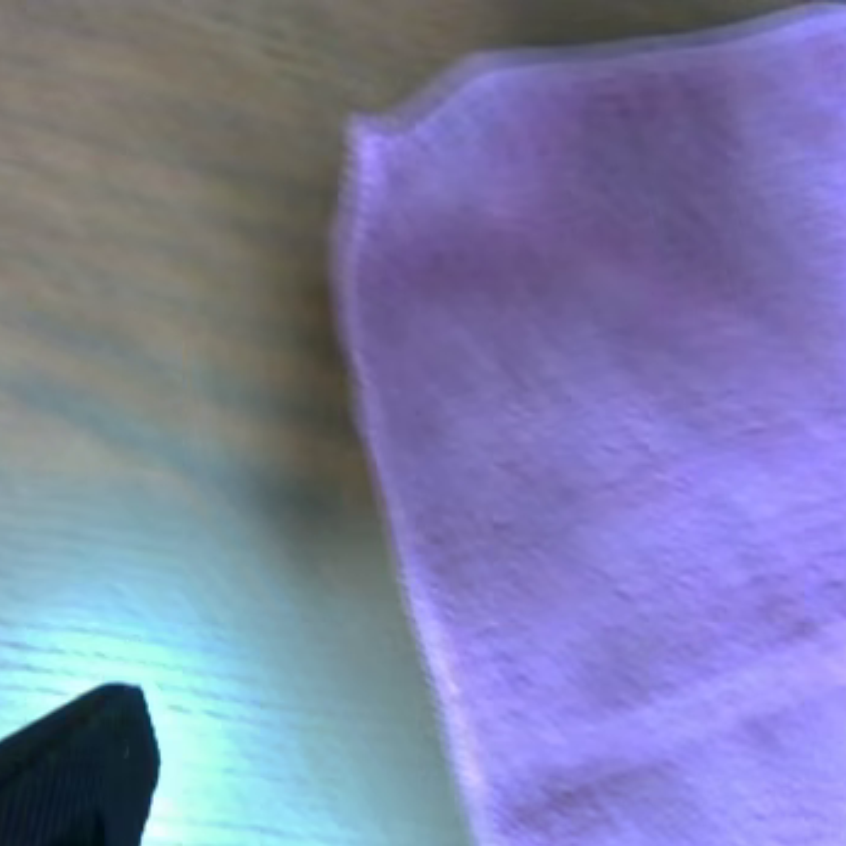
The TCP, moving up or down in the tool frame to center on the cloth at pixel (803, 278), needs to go 19 mm up.
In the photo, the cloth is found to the right of the gripper.
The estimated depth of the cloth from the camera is 206 mm.
